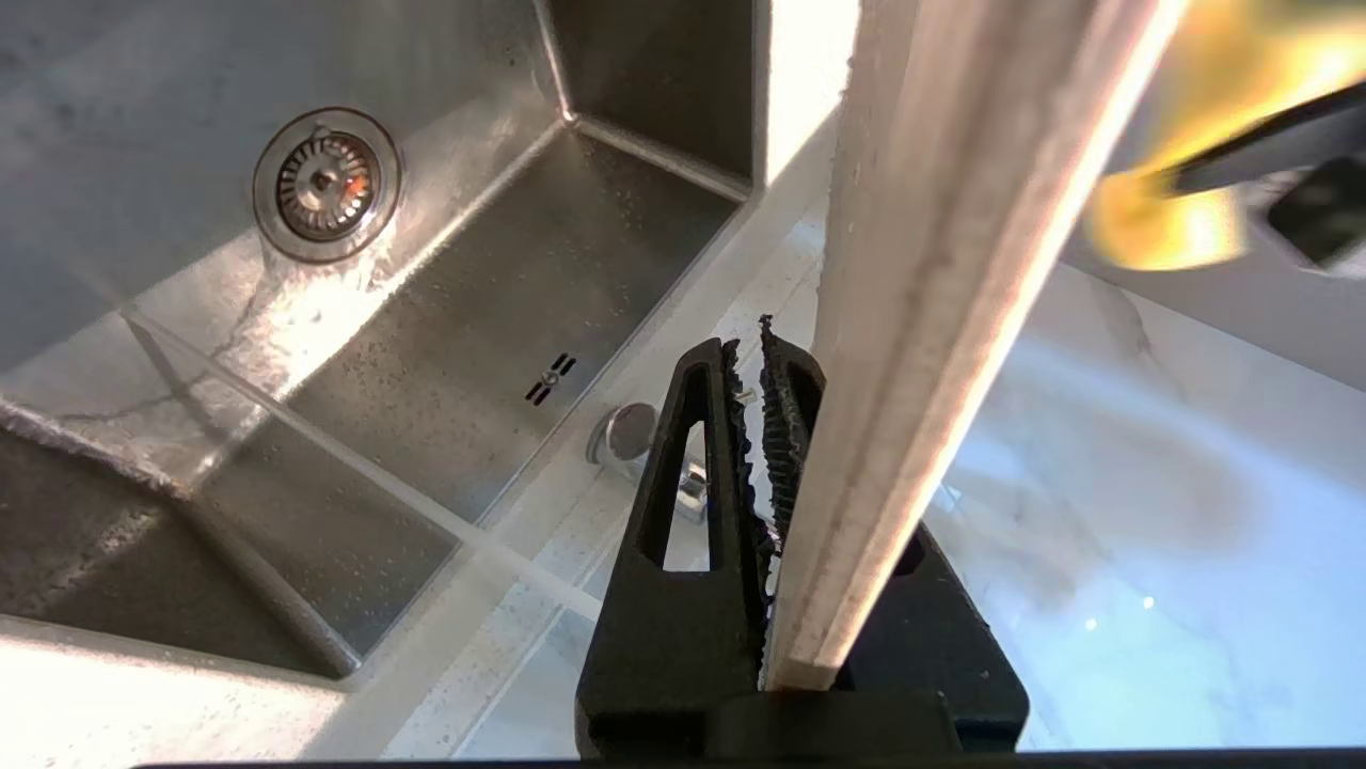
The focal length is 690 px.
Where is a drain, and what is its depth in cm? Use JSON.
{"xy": [324, 185], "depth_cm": 49.8}
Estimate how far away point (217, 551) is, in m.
0.49
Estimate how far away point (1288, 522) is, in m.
0.56
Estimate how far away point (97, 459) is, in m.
0.45
